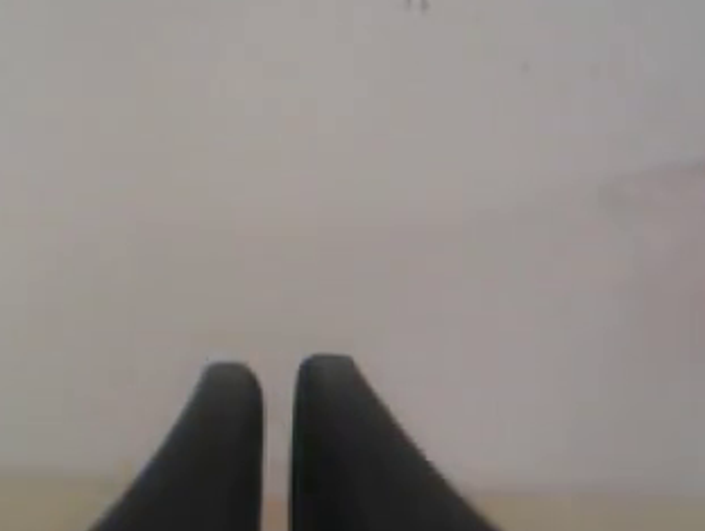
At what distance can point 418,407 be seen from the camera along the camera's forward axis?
0.699m

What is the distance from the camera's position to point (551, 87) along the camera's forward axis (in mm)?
643

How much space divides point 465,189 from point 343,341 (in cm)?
11.8

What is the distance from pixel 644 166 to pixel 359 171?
16.5 cm

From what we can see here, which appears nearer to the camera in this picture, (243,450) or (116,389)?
(243,450)

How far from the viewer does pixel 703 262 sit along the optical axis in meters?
0.674

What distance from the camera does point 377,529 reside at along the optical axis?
0.083m

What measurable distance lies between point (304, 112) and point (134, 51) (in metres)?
0.104

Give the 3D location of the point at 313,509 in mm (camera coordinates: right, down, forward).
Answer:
(-3, 21, 99)

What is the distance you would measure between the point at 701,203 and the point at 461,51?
0.166 m

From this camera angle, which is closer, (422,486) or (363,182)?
(422,486)

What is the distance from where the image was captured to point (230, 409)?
0.342 ft

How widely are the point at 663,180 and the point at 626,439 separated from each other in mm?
165

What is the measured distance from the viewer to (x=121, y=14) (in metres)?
0.620

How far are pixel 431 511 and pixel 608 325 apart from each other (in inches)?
24.32

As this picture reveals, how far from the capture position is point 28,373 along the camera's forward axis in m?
0.680

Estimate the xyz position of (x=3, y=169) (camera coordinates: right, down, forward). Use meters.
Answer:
(-0.203, -0.056, 0.637)

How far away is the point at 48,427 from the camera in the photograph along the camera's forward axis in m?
0.693

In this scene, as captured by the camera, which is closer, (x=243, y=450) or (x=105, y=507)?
(x=243, y=450)

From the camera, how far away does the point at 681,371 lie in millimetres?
697

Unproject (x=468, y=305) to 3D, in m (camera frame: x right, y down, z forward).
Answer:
(0.069, 0.023, 0.678)
